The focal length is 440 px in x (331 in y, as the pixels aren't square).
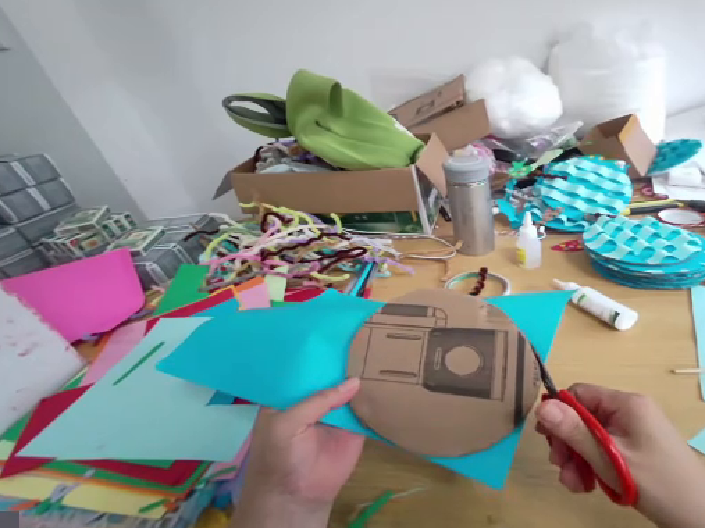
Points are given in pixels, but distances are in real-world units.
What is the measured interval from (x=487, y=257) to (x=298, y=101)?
0.408 metres

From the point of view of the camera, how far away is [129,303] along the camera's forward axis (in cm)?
73.5

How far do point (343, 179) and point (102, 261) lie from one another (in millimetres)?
424

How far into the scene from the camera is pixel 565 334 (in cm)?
48.0

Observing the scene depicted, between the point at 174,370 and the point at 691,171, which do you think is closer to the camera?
the point at 174,370

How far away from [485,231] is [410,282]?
0.155 meters

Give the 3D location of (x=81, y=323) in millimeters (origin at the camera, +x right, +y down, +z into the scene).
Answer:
(-345, 94, 693)

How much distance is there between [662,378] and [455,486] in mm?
231

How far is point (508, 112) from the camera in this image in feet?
2.769

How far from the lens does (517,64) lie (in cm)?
88.2

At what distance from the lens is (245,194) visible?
77.9 centimetres

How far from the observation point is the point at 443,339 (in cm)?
33.9

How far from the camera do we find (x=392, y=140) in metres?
0.641

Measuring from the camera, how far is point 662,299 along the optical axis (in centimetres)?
49.0

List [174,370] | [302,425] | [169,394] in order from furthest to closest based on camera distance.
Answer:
1. [169,394]
2. [174,370]
3. [302,425]

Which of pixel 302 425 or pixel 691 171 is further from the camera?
pixel 691 171

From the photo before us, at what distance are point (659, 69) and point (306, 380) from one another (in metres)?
1.061

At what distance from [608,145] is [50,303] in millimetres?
974

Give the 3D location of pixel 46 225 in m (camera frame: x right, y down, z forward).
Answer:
(-0.570, -0.111, 0.970)

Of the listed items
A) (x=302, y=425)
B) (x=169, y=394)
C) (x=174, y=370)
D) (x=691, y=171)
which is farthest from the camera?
(x=691, y=171)

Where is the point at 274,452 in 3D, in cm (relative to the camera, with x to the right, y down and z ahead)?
(-4.3, 15.4, 32.3)

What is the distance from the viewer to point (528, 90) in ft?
2.791
